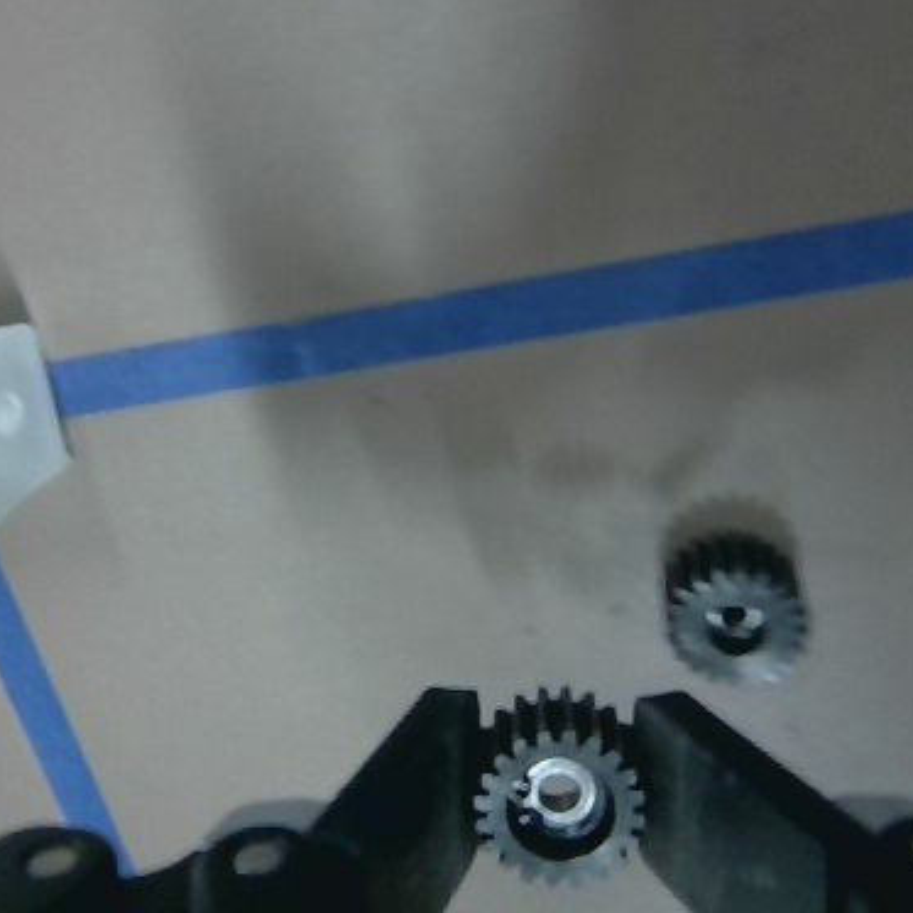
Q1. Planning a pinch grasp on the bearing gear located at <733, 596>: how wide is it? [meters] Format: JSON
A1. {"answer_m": 0.021}

